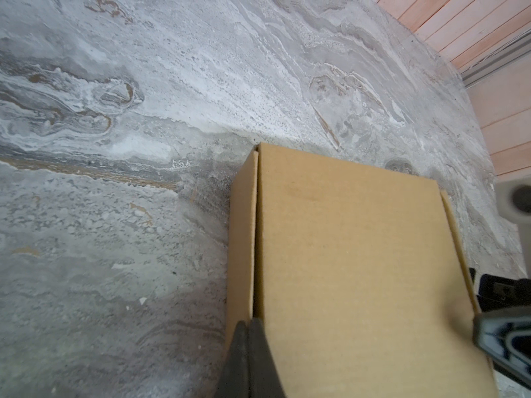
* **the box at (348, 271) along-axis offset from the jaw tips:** 3 centimetres
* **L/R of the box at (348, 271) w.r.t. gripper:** right
